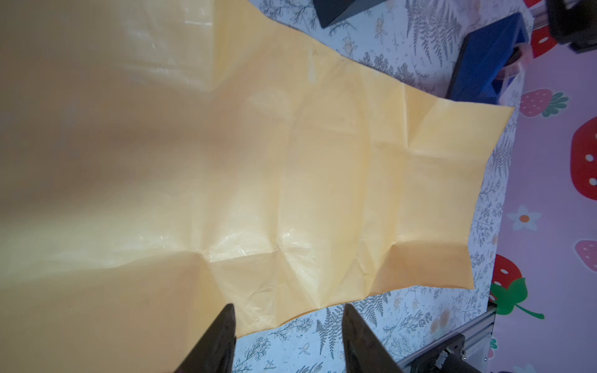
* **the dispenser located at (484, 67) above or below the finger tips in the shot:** above
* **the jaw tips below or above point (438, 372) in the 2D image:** above
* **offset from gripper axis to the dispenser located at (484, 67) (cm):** 30.6 to the right, 10.9 up
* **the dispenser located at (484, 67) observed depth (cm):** 32.3
